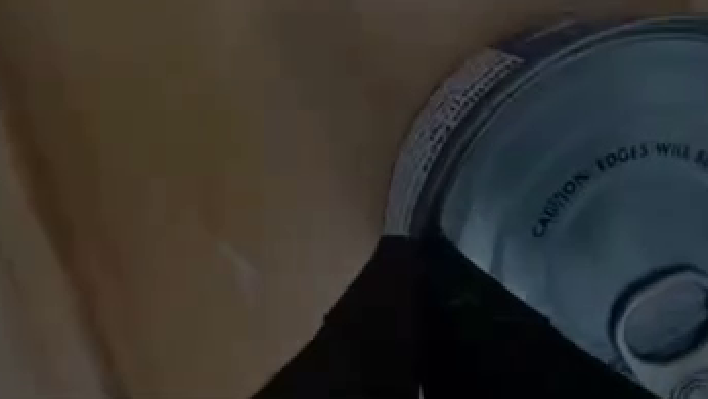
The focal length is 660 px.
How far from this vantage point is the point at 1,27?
0.383 feet

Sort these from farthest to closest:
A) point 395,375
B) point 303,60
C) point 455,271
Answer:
point 303,60 > point 455,271 > point 395,375

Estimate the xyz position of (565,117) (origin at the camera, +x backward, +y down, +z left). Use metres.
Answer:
(-0.100, -0.013, -0.032)

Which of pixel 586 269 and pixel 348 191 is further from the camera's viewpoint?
pixel 348 191

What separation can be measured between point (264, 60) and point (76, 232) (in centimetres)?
5.0

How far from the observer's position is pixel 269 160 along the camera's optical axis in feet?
0.43

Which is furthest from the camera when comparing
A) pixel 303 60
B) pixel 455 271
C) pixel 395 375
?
pixel 303 60

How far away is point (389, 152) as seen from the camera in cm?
13.3

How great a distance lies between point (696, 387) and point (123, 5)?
11.9cm

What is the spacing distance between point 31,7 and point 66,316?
6.0cm

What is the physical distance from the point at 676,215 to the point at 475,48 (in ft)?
0.16

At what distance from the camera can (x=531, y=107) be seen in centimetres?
10.0

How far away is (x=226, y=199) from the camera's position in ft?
0.43

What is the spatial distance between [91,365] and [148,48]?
2.60 inches

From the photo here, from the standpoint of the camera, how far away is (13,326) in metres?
0.13

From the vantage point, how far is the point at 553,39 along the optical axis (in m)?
0.11

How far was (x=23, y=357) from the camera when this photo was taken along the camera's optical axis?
5.36 inches

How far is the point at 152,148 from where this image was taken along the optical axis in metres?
0.13

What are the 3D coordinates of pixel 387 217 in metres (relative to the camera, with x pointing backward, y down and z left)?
(-0.135, 0.004, -0.007)

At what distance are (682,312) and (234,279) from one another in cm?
8.3

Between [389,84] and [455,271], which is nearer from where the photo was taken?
[455,271]

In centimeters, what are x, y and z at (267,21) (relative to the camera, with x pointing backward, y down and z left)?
(-12.2, -3.3, 1.6)
